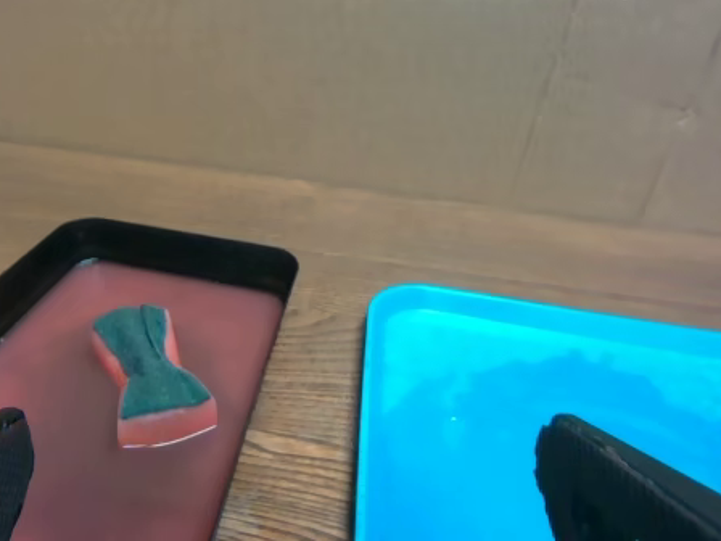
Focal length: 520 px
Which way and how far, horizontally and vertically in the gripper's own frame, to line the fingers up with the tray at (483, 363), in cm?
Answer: 13.6 to the right; 15.6 down
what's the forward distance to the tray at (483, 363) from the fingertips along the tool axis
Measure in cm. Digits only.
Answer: 22.0
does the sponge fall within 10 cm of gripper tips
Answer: no
